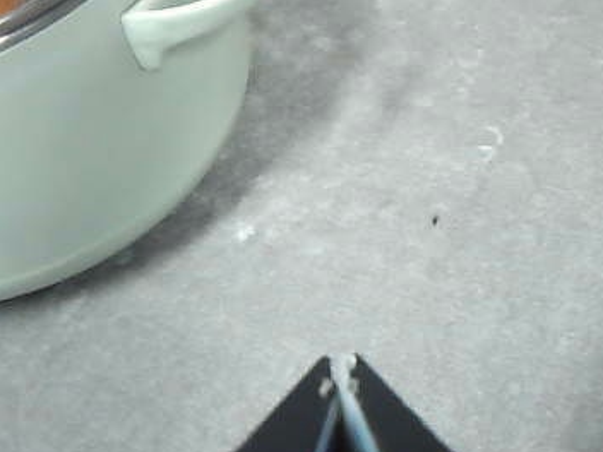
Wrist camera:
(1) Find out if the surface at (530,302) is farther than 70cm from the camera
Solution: no
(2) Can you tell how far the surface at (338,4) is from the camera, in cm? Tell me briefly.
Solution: Approximately 43.3cm.
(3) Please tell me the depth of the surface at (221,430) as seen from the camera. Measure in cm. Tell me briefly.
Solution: 30.3cm.
